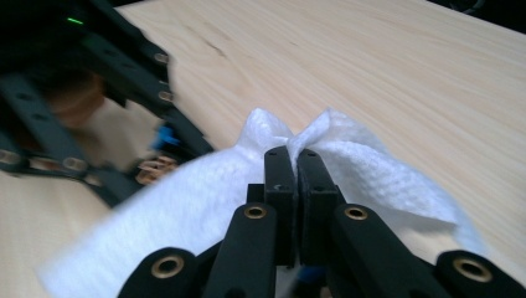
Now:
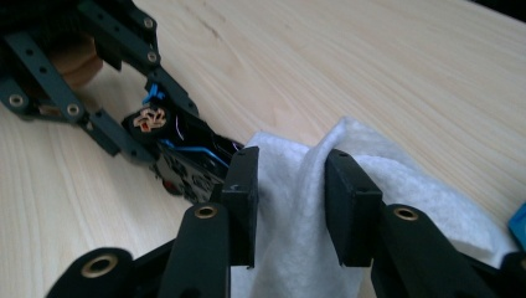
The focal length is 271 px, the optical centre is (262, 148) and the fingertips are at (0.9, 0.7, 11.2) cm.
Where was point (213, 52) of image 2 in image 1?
[221, 72]
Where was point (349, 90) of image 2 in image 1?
[363, 105]
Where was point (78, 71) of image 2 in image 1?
[78, 109]
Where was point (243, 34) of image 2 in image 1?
[250, 52]
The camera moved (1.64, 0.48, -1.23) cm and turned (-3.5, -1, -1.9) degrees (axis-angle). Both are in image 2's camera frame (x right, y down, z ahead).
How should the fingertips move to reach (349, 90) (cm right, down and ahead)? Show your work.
Same point in image 1: (363, 105)
Lens distortion: small
Without the rotation = (363, 105) rotated by (3.5, 1, 1.9) degrees = (371, 91)
Parallax in x = 371 − 349 = 22 px
Pixels from centre = 371 − 262 = 109 px
Depth = (focal length × move right − pixels from centre × move ahead) / parallax = (271 × 1.64 − 109 × (-1.23)) / 22 = (444.44 − (-134.07)) / 22 = 578.51 / 22 = 26.3 cm
Right of the camera = (x − centre x) × depth / focal length = (349 − 262) × 26.3 / 271 = 8.4 cm
Down from the camera = (y − centre y) × depth / focal length = (90 − 148) × 26.3 / 271 = -5.6 cm
Offset = (right, down, depth) − fingertips = (8.4, -5.6, 26.3) − (0.9, 0.7, 11.2) = (7.5, -6.3, 15.1) cm
Between the fingers? no
